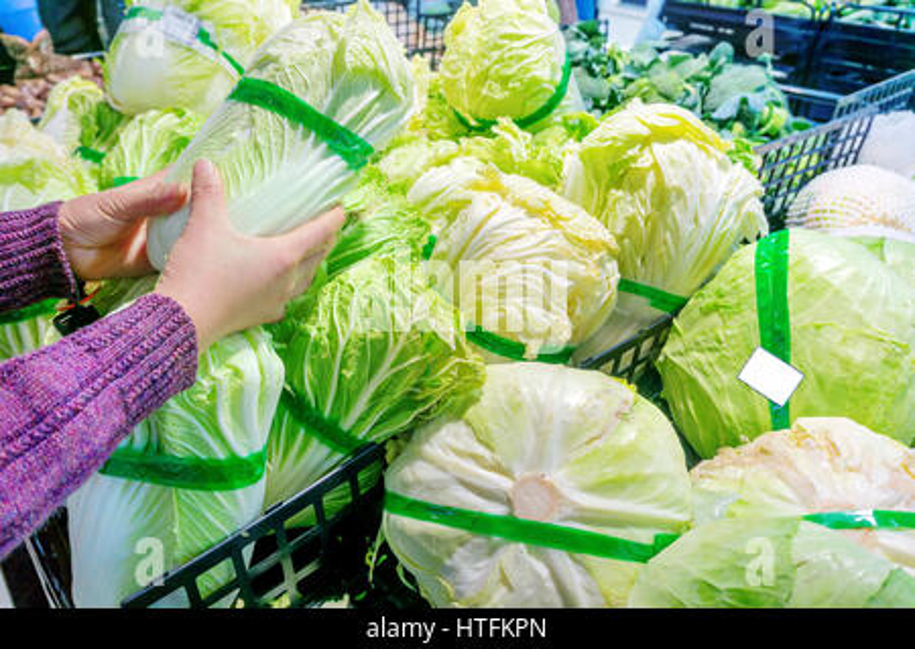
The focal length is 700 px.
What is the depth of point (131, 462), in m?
0.44
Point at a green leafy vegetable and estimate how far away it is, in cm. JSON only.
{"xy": [537, 481], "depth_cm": 45.9}
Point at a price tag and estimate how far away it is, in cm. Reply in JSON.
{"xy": [771, 377], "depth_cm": 57.0}
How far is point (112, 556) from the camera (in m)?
0.45
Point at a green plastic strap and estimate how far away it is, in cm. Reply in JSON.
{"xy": [527, 529], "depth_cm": 45.2}
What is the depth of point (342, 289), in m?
0.50
